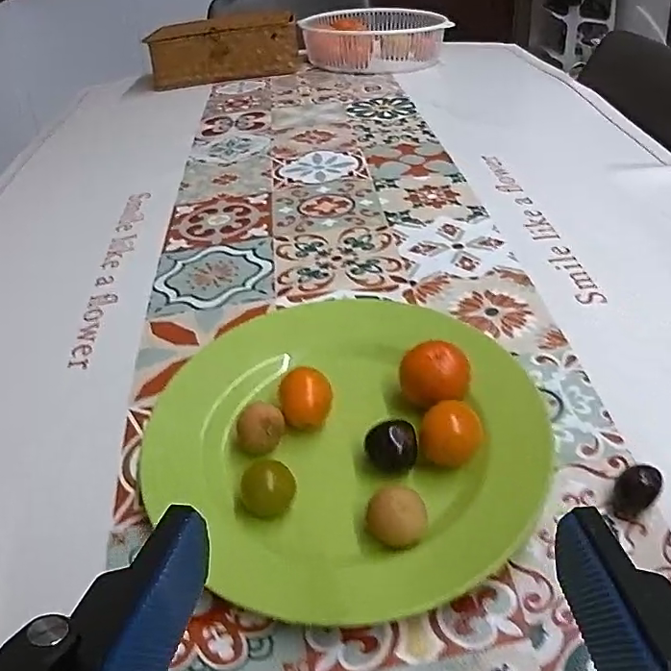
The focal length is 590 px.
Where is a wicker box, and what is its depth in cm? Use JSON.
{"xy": [252, 43], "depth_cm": 85.2}
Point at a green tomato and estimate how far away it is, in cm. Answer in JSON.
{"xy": [268, 486], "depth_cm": 27.2}
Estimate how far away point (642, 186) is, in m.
0.569
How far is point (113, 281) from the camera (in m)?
0.451
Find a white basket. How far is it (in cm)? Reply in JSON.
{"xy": [396, 39], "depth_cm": 85.5}
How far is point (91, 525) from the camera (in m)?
0.281
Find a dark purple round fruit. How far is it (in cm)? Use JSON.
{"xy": [636, 486], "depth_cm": 27.3}
